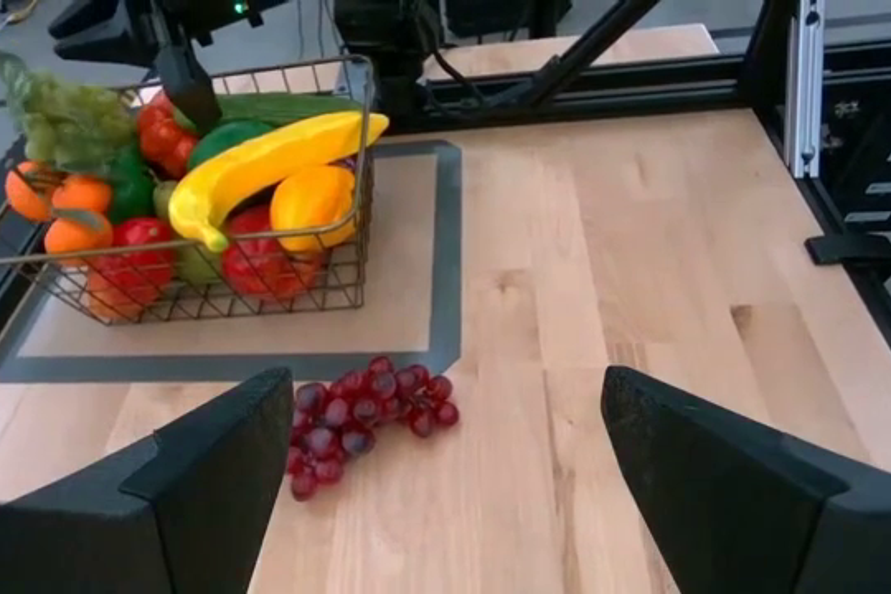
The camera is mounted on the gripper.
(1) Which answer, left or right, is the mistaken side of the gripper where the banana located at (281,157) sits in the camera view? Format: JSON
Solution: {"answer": "right"}
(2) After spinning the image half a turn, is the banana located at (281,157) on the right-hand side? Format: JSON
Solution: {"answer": "yes"}
